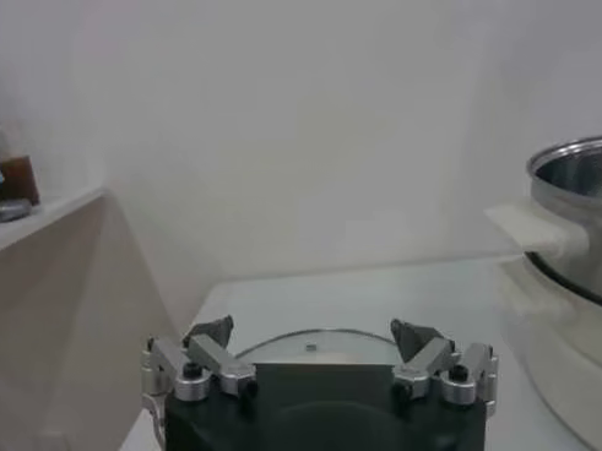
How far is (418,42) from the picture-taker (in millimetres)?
577

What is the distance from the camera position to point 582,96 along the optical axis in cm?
57.2

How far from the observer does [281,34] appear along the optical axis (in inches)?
23.46

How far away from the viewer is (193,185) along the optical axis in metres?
0.68

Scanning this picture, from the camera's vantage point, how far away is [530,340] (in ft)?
1.28

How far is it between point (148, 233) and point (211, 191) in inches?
5.72

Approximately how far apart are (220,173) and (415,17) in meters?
0.37

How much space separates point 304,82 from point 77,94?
0.37 m

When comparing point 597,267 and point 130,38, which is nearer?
point 597,267

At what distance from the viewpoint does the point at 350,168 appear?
0.64 m

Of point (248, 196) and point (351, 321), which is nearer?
point (351, 321)

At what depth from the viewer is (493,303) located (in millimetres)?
536

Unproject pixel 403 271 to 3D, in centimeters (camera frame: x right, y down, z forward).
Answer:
(16.8, 7.5, 65.9)

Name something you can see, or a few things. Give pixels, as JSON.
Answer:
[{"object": "glass lid", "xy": [309, 349]}]

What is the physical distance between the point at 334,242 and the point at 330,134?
0.18 m

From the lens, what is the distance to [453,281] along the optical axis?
0.61 metres

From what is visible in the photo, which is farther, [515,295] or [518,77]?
[518,77]

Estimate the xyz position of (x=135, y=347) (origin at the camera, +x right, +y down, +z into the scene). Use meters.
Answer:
(-0.333, 0.245, 0.804)
